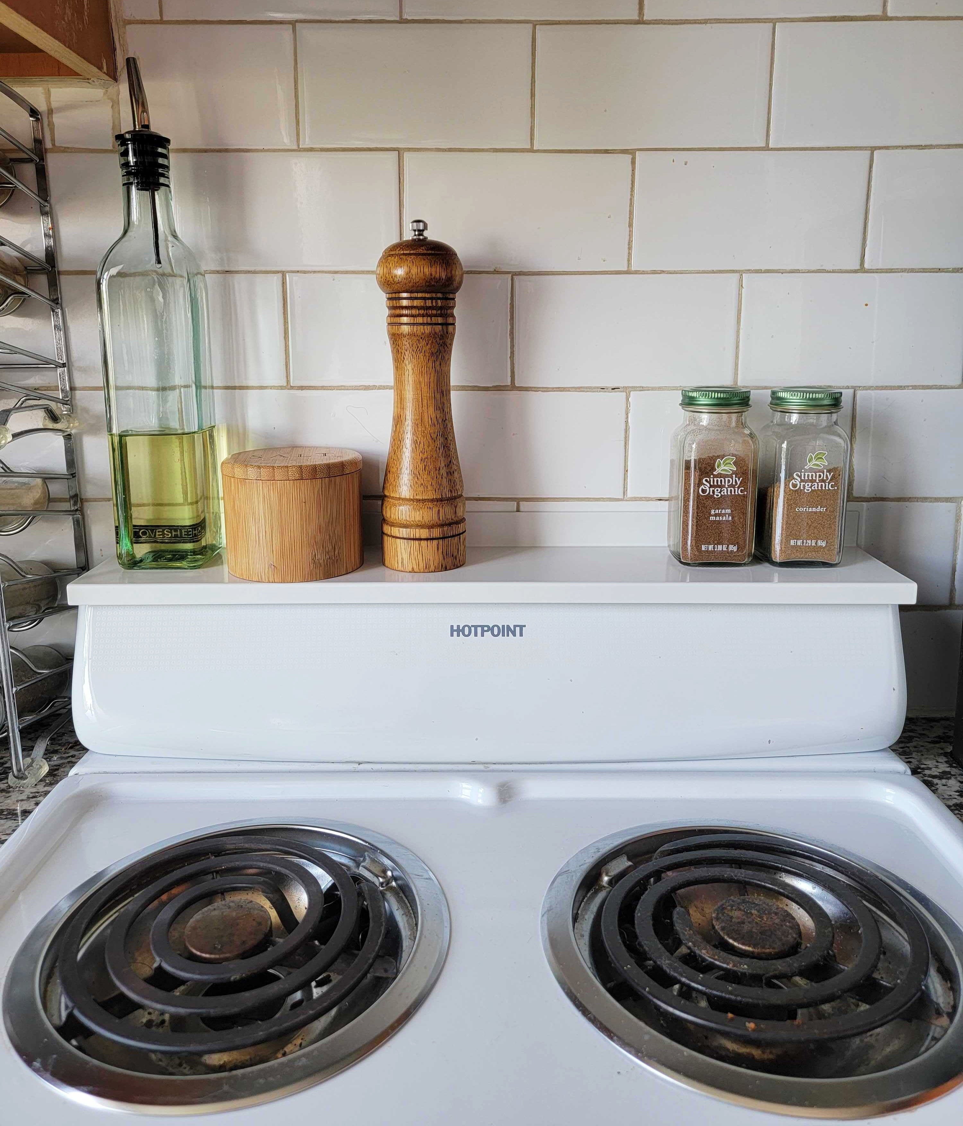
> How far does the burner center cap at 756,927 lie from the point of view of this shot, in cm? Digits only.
69.6
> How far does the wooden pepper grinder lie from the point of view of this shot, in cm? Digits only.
85.1
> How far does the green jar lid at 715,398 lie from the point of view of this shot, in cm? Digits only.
84.6
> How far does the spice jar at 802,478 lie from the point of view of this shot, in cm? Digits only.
85.3
